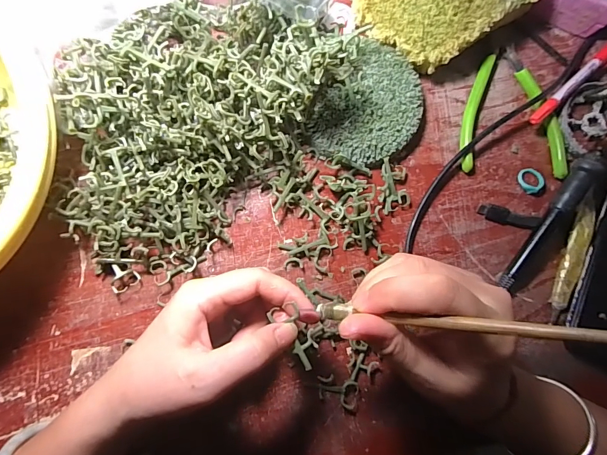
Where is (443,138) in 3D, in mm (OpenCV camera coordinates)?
(123, -79, 334)

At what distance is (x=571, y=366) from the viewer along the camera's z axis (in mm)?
335

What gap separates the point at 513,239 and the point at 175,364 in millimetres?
296

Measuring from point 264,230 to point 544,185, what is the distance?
25.1 centimetres

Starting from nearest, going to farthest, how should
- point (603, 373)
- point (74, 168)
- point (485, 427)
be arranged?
point (485, 427)
point (74, 168)
point (603, 373)

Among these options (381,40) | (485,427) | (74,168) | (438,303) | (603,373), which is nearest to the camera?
(438,303)

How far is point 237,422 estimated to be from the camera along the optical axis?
289 millimetres

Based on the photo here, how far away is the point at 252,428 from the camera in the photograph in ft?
0.951

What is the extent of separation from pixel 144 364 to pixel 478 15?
13.52 inches

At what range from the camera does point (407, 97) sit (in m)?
0.307

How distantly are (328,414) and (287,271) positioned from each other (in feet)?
0.392

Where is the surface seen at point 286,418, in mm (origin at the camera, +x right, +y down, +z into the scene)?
(-14, 152, 295)

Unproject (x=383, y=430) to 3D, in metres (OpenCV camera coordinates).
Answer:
(0.065, 0.165, 0.305)

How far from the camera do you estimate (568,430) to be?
10.44 inches

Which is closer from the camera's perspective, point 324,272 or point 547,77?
point 324,272

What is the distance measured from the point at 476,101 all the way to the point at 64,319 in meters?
0.383

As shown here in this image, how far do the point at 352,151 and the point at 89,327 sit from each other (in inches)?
9.79

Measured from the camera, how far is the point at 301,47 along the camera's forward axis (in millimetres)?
270

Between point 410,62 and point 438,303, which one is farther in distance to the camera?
point 410,62

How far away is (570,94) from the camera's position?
0.338 m

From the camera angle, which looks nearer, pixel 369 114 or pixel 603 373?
pixel 369 114

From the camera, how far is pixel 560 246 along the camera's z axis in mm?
341

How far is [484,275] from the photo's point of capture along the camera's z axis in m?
0.329
